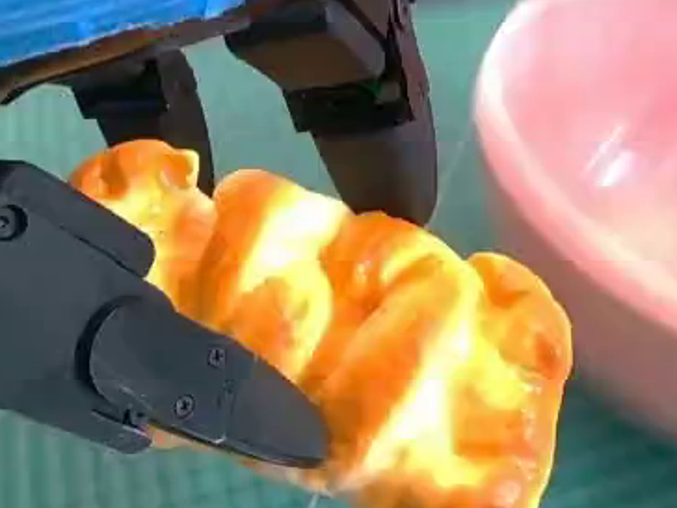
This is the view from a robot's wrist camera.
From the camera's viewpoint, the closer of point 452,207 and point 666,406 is point 666,406.
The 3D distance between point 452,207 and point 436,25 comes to 158 millimetres.
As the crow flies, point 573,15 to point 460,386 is 181 millimetres.
